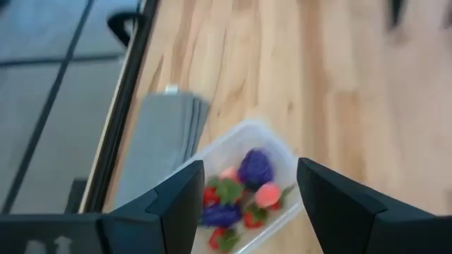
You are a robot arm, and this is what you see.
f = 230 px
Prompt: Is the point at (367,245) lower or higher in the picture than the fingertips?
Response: The point at (367,245) is lower in the picture.

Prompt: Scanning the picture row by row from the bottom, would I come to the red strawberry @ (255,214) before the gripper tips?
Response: Yes.

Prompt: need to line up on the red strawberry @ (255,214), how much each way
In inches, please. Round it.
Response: Jog 1 inch to the right and 6 inches down.

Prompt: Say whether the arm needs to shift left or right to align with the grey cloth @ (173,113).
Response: Pretty sure it's left.

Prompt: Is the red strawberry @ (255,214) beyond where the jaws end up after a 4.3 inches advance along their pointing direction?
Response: yes

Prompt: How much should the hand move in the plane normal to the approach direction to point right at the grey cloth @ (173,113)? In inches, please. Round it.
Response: The alignment correction needed for the grey cloth @ (173,113) in gripper coordinates is 4 inches left and 2 inches down.

